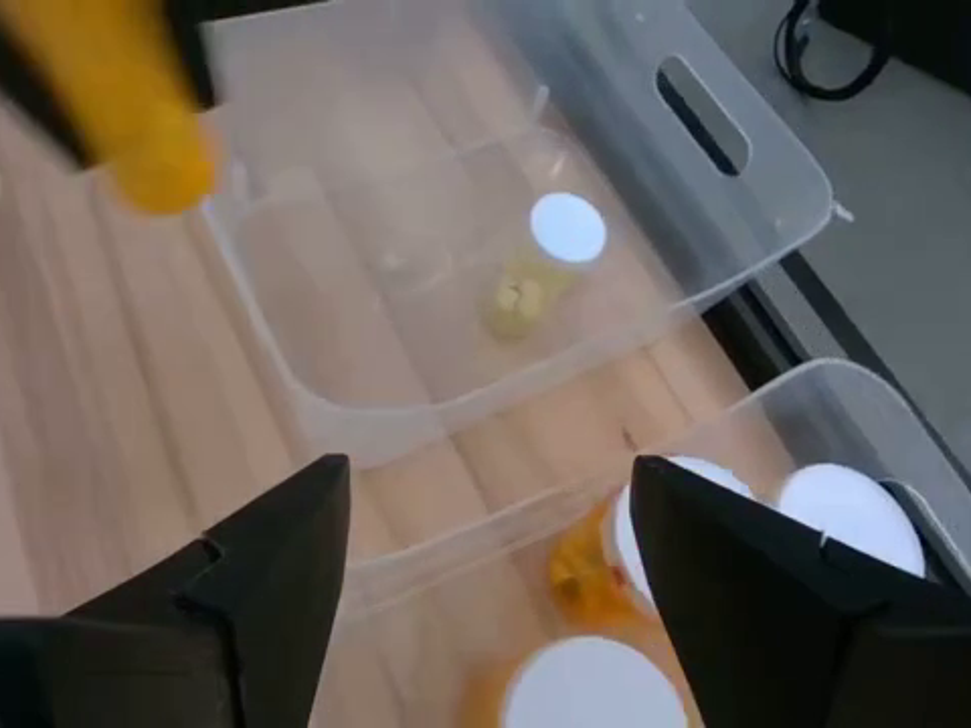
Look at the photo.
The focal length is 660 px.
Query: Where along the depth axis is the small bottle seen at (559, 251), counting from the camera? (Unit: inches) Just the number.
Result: 8.4
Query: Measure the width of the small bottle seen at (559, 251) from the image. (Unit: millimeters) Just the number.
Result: 24
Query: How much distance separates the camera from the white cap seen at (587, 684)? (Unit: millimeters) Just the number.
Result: 151
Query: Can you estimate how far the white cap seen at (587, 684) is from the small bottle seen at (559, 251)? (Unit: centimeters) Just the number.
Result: 12.7
